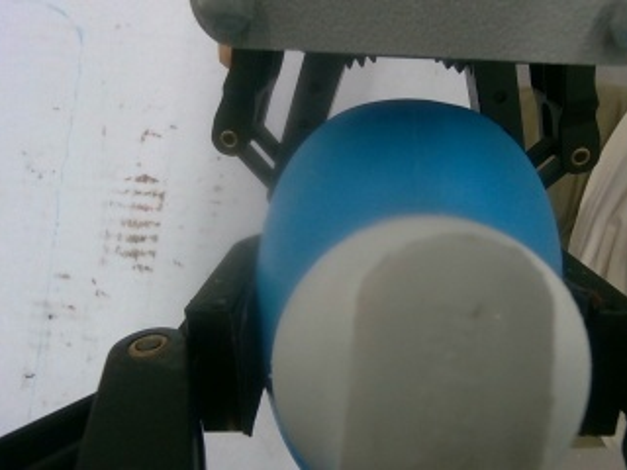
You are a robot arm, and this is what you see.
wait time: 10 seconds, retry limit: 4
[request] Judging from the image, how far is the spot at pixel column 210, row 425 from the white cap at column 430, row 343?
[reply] The distance is about 4.5 centimetres.
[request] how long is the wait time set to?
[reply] the wait time is 10 seconds.
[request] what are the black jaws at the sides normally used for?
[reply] they're used for gripping and holding things.
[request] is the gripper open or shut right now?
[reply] it's partly open, with its jaws on either side of an object.
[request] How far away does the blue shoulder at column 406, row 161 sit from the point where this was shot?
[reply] Roughly 6.3 centimetres.
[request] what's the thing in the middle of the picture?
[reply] a rounded blue object with a whitish end
